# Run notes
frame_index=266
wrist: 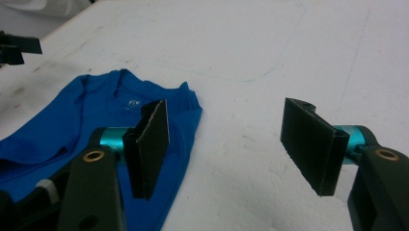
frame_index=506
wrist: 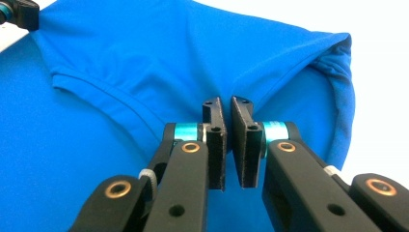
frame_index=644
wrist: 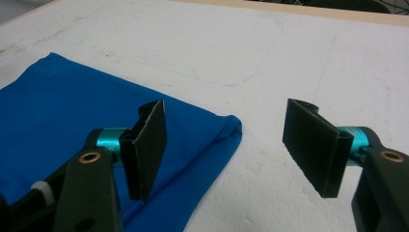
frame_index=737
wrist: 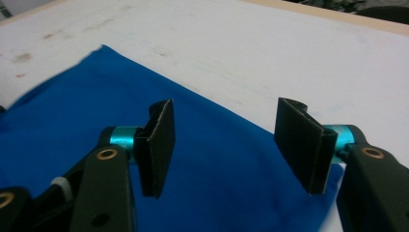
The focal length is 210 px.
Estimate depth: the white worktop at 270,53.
28 cm.
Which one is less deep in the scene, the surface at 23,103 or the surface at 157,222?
The surface at 157,222.
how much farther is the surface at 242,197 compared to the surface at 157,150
7 cm.
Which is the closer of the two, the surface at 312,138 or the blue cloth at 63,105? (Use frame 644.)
The surface at 312,138.
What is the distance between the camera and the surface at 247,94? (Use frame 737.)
23 cm.
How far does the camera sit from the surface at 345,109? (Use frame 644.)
20 cm.
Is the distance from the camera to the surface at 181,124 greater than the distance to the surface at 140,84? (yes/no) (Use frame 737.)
No.
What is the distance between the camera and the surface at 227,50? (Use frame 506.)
17 cm.
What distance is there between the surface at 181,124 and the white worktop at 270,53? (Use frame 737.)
16 cm.
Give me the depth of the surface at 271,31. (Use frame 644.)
31 cm.
